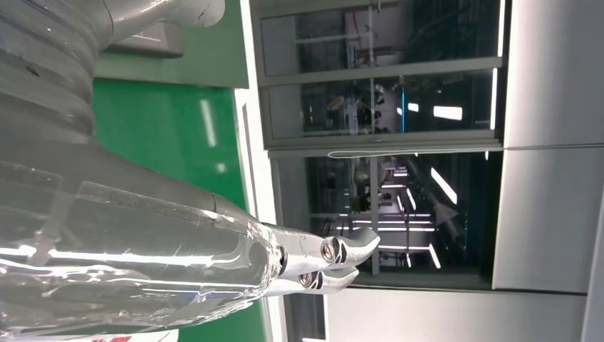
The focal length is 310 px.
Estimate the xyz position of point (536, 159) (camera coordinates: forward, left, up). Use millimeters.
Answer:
(2526, -1949, 127)

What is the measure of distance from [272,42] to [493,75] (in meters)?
1.949

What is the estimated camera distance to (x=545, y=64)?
2363 millimetres

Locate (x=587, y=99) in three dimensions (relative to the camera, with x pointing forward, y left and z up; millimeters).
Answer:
(2355, -2207, 581)

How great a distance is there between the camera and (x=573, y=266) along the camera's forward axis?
2.645 meters

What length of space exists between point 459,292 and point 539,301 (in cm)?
67.3

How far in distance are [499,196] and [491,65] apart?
1.110 meters

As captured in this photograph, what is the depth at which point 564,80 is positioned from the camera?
7.737 feet

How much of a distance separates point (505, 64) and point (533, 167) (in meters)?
0.888

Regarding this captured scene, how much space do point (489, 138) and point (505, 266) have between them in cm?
119.1

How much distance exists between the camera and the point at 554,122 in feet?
7.999

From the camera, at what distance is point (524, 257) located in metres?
2.721

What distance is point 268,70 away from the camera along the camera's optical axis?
2.902 meters

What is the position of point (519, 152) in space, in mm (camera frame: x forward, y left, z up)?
(2542, -1817, 187)

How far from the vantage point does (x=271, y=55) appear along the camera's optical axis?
9.451ft

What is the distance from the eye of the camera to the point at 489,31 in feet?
8.199

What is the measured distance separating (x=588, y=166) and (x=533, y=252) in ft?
2.743

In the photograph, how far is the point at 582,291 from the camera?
2.668 m
